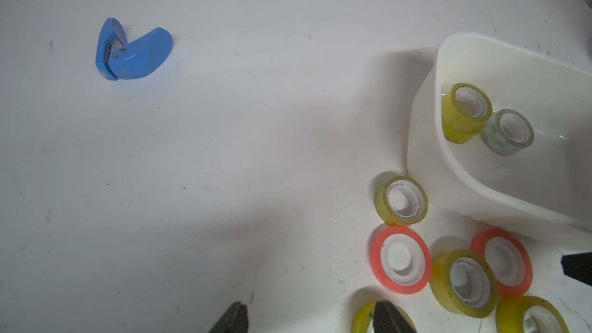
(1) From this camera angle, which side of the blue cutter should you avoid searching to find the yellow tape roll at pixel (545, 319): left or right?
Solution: left
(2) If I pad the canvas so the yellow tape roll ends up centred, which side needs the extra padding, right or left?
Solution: right
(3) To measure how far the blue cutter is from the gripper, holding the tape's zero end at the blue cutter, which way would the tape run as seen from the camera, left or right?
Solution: right
